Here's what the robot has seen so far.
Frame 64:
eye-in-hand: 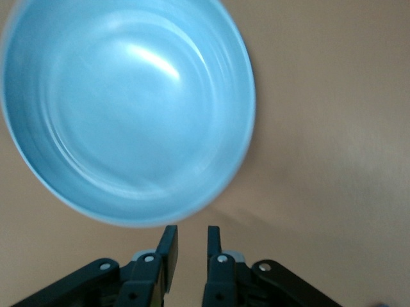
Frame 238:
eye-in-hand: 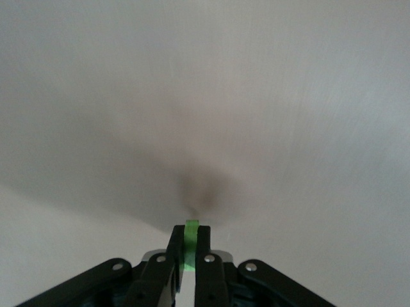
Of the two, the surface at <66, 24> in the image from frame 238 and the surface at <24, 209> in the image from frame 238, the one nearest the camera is the surface at <66, 24> in the image from frame 238.
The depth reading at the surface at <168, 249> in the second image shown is 130 millimetres.
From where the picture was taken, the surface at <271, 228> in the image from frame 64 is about 225 millimetres away.
